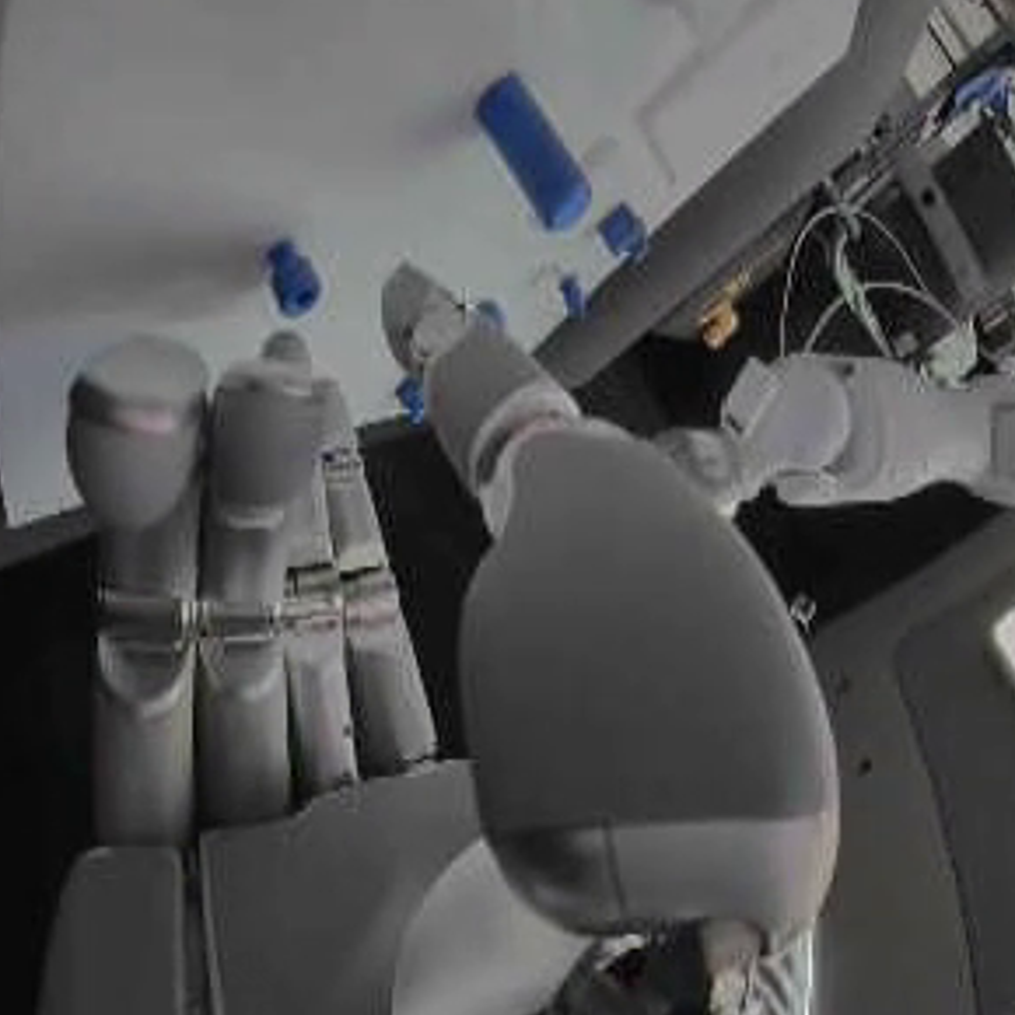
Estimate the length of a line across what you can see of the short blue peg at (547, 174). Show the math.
True size ≈ 4.1 cm
Edges: (492, 86), (578, 223)
Size in the image = √((578 − 492)² + (223 − 86)²) = 162 px
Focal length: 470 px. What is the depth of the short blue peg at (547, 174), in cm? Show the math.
Depth = focal length × true size / size in the image = 470 × 4.1 / 162 = 11.9 cm
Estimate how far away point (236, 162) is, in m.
0.10
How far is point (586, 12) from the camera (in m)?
0.11
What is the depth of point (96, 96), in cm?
6.5
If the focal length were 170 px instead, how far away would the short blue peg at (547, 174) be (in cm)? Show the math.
Depth = focal length × true size / size in the image = 170 × 4.1 / 162 = 4.3 cm
